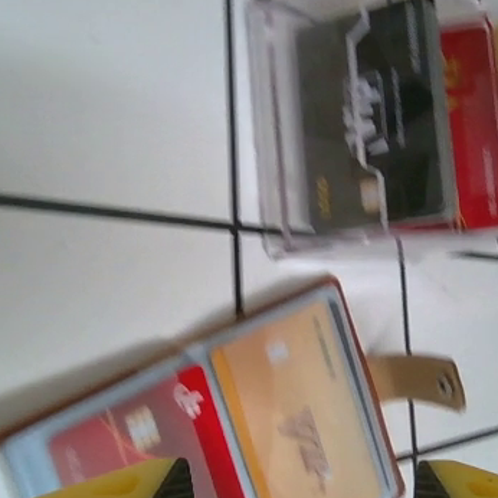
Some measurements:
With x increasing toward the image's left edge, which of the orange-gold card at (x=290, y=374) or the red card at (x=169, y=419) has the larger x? the red card
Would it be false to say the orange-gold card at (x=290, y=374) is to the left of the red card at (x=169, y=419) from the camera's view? yes
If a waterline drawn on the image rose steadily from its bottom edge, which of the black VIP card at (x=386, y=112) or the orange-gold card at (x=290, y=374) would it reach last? the black VIP card
